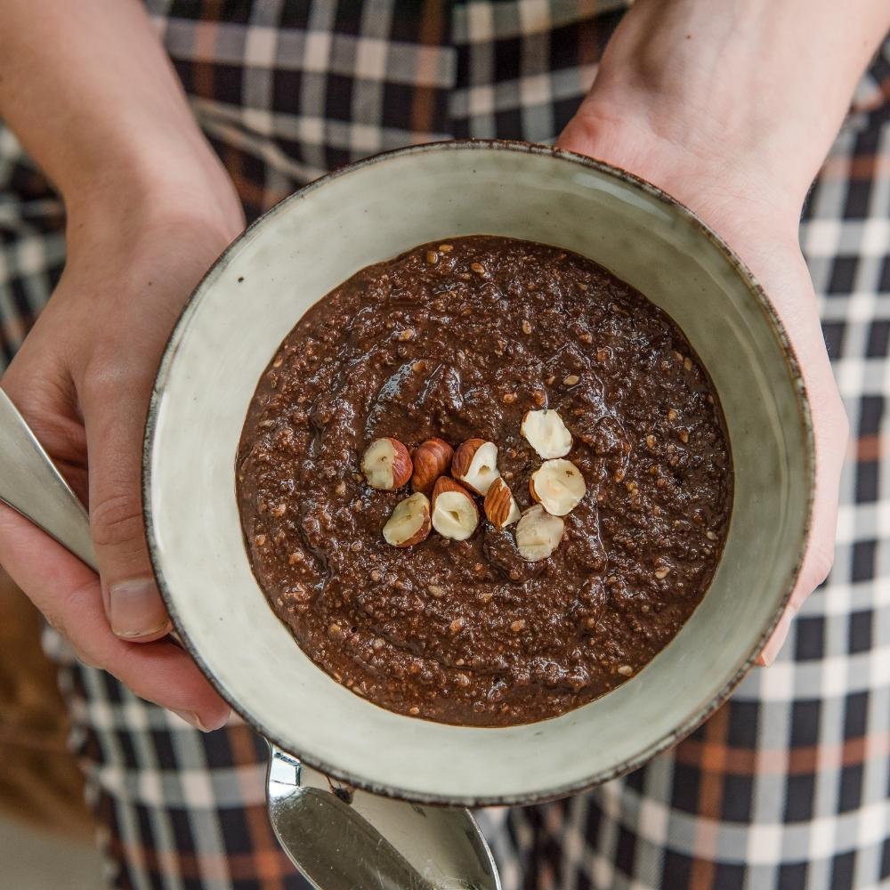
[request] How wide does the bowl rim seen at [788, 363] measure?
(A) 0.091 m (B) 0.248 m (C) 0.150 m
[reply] C
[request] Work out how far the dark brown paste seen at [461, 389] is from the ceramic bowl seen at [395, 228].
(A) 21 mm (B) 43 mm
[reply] B
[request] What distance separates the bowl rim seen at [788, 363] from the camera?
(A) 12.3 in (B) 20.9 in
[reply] A
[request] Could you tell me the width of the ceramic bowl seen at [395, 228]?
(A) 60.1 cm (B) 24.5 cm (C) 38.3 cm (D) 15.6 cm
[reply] D
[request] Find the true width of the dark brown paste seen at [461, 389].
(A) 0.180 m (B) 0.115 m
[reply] B
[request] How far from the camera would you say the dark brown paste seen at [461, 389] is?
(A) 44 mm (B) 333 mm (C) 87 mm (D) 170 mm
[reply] B
